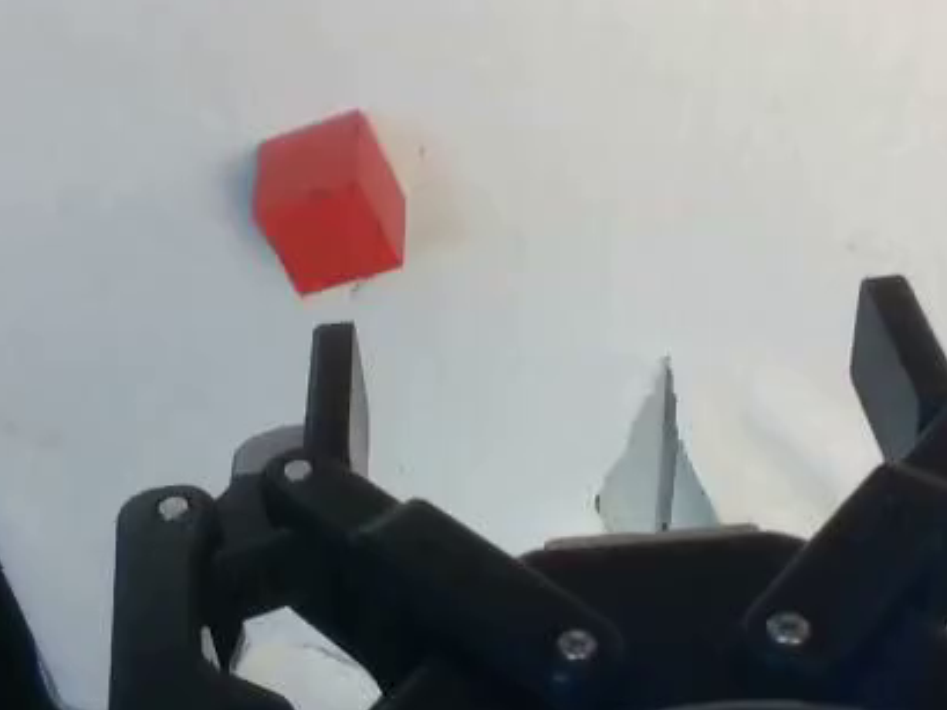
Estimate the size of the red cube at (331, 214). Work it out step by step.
Actual span ≈ 6.9 cm
Endpoints: (300, 127), (355, 281)
Apparent span = √((355 − 300)² + (281 − 127)²) = 164 px
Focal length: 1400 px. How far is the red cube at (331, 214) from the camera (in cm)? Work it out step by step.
Distance from the camera = focal length × actual span / apparent span = 1400 × 6.9 / 164 = 58.9 cm
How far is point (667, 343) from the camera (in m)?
0.687
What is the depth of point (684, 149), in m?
0.608
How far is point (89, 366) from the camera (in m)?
0.708
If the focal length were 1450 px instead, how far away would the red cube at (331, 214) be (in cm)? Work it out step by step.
Distance from the camera = focal length × actual span / apparent span = 1450 × 6.9 / 164 = 61.0 cm
